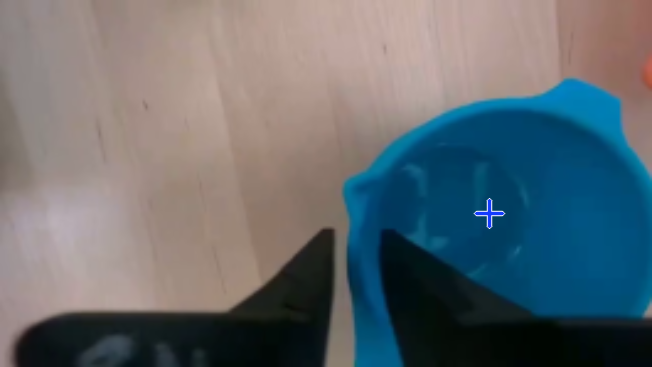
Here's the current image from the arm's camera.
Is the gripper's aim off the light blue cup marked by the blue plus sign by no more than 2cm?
No.
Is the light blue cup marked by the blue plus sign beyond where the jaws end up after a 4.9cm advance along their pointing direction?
No.
